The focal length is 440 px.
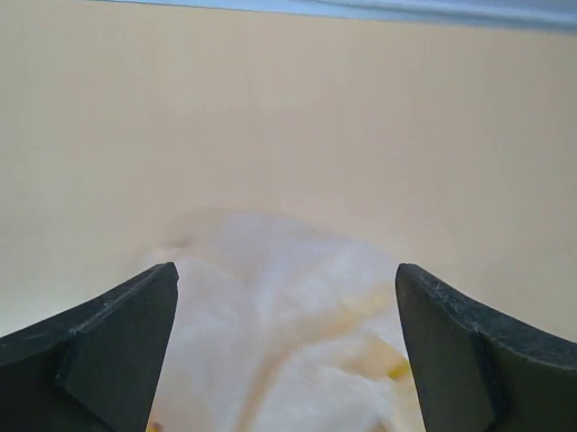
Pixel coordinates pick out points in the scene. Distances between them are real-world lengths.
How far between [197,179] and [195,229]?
50 millimetres

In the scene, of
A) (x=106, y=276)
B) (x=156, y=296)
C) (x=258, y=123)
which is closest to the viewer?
(x=156, y=296)

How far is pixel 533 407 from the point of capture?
0.06 metres

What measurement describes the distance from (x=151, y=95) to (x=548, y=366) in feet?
1.42

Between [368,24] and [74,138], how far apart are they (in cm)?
36.6

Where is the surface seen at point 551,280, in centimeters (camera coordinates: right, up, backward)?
(30.6, -7.5, -49.4)

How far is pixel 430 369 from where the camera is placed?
108 millimetres

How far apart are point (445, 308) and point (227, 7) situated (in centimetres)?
48.0

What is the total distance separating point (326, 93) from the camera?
0.49 meters

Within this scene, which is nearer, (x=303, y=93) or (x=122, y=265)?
(x=122, y=265)

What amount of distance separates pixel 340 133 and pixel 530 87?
309mm

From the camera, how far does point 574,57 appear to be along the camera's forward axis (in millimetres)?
638

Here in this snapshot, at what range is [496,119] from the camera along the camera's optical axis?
55.3 centimetres

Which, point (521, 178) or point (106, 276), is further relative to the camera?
point (521, 178)

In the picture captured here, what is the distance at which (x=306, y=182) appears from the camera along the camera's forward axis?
449 mm

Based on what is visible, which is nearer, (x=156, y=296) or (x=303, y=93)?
(x=156, y=296)

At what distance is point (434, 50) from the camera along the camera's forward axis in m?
0.56

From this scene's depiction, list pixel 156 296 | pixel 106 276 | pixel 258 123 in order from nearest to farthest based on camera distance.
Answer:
pixel 156 296
pixel 106 276
pixel 258 123

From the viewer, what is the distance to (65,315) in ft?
0.33

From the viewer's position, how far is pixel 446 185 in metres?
0.50

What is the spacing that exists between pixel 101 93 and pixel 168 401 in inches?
11.24

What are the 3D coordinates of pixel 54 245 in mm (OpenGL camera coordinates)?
(-194, -25, -367)

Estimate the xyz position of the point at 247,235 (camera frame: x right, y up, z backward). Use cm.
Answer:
(-3.9, -1.9, -41.5)
